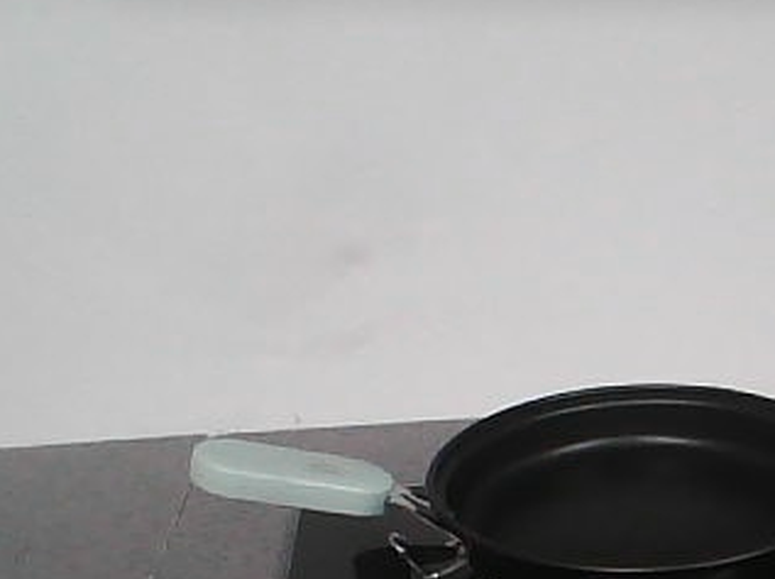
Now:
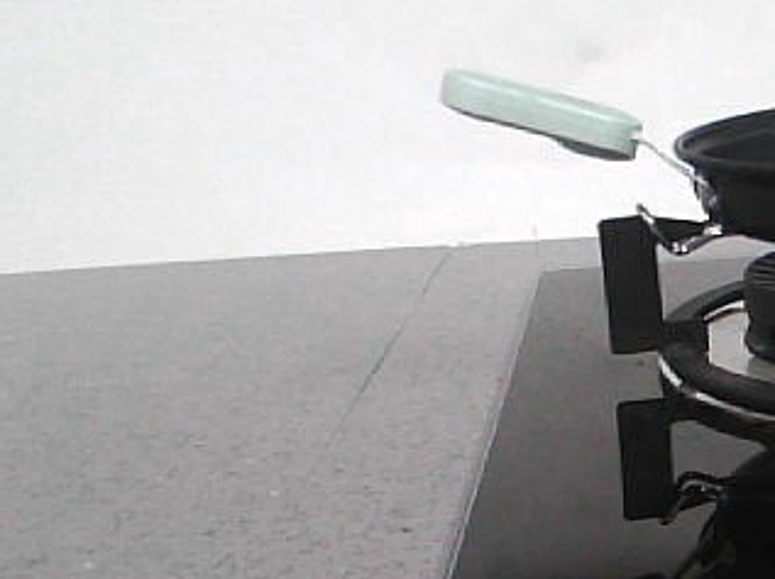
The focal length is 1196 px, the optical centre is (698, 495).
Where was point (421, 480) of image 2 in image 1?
out of view
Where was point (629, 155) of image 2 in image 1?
[382, 512]
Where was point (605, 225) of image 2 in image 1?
[360, 560]
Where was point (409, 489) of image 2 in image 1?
out of view
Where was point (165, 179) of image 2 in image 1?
out of view
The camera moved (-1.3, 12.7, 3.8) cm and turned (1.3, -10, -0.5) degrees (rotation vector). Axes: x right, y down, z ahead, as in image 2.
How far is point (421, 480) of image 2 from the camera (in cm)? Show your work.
Same point in image 1: out of view, so can't triangulate
Depth ≈ 39.0 cm
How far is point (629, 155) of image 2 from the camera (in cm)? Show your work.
Same point in image 1: (382, 512)
Lens distortion: small
With the camera's turn undone = (382, 512) rotated by (-1.3, 10, 0.5) degrees = (597, 537)
Disparity in y = 537 - 155 = 382 px
Pixels from centre = 537 - 495 = 42 px
Depth = (focal length · move down - pixels from centre · move ahead) / disparity = (1196 · 12.7 - 42 · 3.8) / 382 = (15189.2 - 159.6) / 382 = 15029.6 / 382 = 39.3 cm
